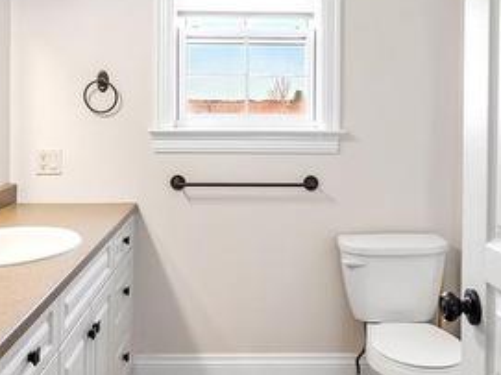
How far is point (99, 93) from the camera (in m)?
2.566
